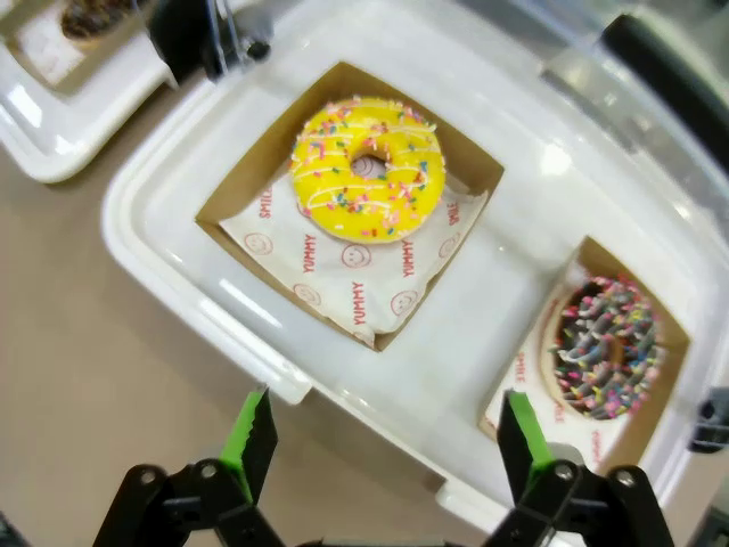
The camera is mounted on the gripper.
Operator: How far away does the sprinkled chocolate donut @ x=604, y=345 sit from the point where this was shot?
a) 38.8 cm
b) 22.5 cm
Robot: b
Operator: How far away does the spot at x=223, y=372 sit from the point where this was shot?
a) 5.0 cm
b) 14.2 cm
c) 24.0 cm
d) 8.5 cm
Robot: c
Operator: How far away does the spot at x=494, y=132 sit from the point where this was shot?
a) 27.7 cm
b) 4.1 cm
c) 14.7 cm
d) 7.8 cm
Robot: a
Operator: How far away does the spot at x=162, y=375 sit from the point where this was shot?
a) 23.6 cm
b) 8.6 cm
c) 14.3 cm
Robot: a
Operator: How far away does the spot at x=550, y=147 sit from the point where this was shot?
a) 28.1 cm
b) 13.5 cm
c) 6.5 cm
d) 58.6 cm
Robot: a
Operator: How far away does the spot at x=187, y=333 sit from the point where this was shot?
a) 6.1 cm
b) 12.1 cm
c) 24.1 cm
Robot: c
